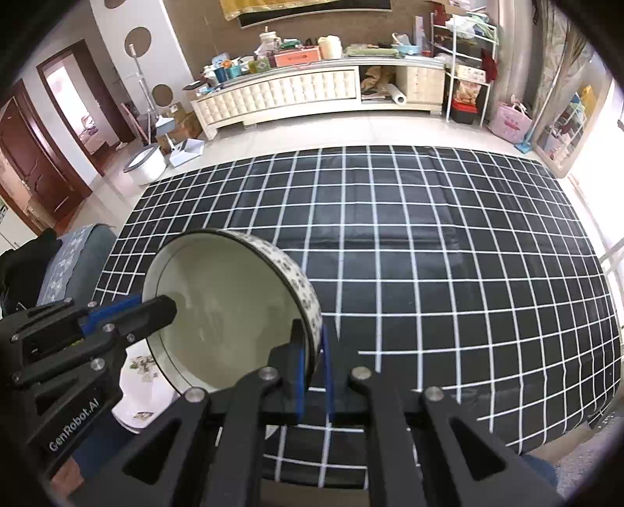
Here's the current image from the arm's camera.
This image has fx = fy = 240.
1. Does this frame include the tablecloth? True or false?
True.
2. What depth would a depth sensor at the camera report for the decorated plate?
23.0cm.
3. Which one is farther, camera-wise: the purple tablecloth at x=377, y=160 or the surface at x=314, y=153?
Not in view.
